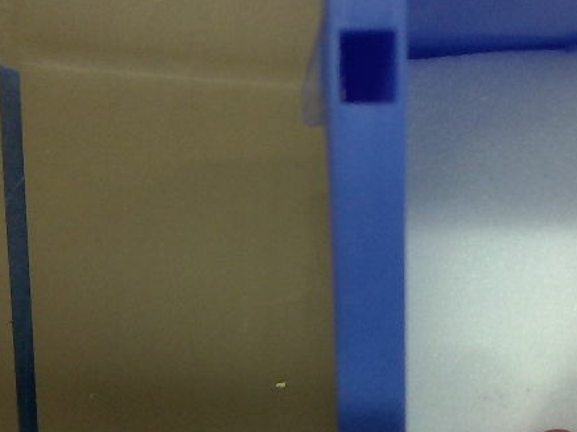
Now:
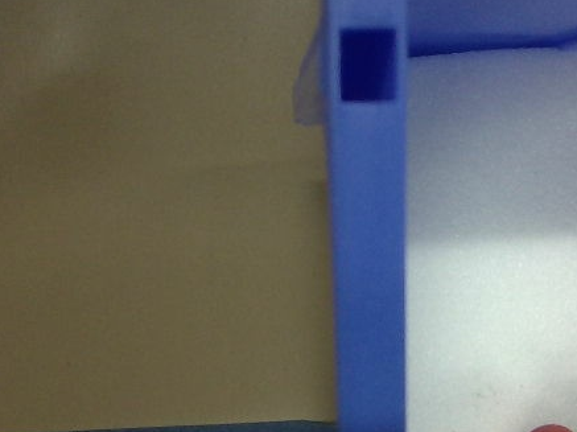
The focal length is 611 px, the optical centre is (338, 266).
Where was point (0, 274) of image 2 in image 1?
out of view
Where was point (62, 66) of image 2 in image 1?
out of view
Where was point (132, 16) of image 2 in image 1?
out of view
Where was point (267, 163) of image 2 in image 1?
out of view
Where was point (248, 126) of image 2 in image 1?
out of view
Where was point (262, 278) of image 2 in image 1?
out of view
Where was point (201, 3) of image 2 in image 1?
out of view
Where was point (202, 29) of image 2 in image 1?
out of view
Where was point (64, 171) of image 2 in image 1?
out of view
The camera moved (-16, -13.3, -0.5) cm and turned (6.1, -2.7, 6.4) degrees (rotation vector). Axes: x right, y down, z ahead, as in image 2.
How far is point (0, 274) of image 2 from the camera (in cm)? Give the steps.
Match in image 1: out of view, so can't triangulate
Estimated depth ~ 29.1 cm
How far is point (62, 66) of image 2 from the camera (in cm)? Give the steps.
Match in image 1: out of view, so can't triangulate
Estimated depth ~ 27.9 cm
